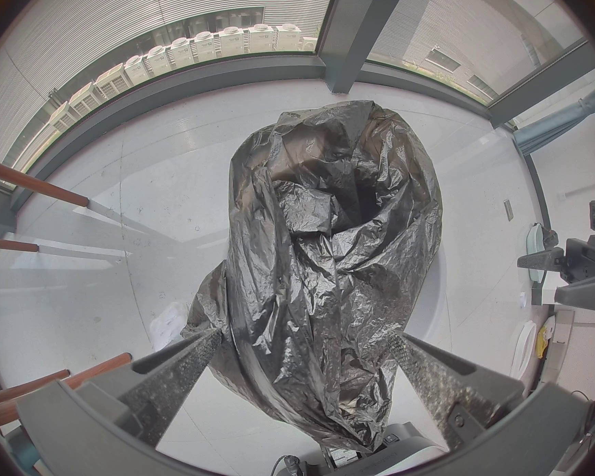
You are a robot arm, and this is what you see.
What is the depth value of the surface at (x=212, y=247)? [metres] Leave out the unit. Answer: 0.348
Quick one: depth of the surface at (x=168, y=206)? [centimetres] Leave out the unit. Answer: 34.3
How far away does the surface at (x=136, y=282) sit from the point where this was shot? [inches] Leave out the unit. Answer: 12.0
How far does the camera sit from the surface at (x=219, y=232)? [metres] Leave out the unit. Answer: 0.355
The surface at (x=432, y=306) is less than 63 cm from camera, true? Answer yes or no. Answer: yes
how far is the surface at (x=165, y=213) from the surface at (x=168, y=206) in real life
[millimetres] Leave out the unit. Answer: 17
